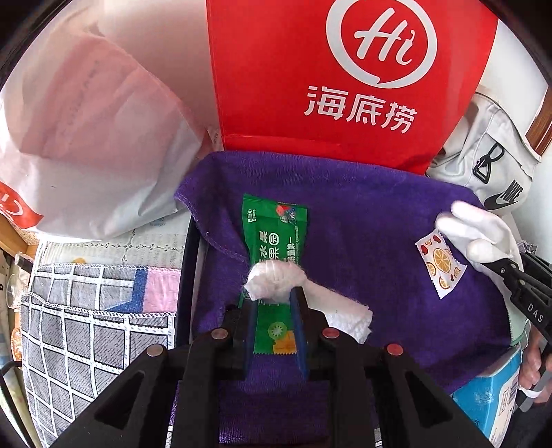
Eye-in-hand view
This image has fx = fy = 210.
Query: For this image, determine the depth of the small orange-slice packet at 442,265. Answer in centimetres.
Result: 16.5 cm.
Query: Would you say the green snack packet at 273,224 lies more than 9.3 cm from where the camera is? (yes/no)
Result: Yes.
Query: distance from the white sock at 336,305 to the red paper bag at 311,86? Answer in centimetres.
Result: 14.7 cm.
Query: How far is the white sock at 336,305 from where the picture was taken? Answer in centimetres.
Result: 12.1 cm.
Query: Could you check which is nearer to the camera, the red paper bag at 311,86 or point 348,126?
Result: The red paper bag at 311,86.
